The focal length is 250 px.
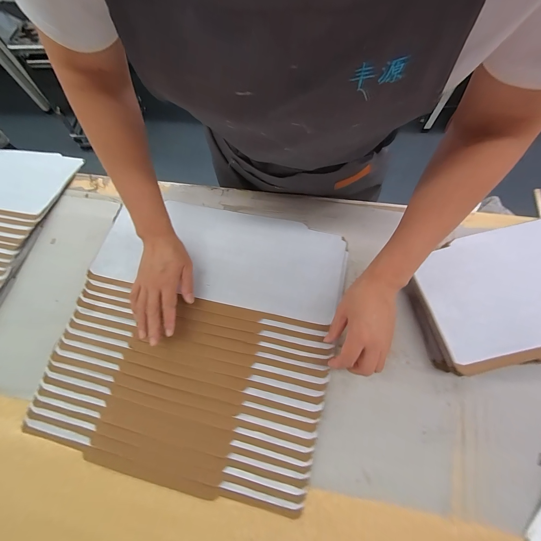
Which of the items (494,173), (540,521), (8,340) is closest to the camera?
(494,173)

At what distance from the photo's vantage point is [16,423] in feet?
1.274

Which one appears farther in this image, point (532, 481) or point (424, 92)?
point (532, 481)

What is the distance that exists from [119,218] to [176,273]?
0.208m

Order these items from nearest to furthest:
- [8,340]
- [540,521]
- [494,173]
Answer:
[494,173]
[540,521]
[8,340]

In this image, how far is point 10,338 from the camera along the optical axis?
1.415 feet

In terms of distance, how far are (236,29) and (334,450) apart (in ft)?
1.559

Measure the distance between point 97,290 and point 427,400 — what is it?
55.5 centimetres

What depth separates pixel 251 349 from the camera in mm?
396

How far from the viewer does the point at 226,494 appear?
34.4 centimetres

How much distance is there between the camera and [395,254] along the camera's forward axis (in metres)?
0.306

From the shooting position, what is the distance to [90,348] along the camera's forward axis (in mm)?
409

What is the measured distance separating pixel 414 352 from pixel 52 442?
55.6 centimetres

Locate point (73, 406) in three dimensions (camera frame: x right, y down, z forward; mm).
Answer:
(-296, 205, 383)

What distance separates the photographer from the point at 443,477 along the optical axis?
0.339 metres

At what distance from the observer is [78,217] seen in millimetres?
495

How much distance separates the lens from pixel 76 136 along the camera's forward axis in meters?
1.393

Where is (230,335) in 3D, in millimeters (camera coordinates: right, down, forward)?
(-64, 104, 404)

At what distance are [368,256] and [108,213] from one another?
49.4 cm

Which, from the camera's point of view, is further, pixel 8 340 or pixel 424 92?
pixel 8 340

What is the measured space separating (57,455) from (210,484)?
0.229 metres

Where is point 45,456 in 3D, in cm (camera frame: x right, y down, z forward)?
(-32.7, 27.0, 36.9)

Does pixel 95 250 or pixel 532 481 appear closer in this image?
pixel 532 481
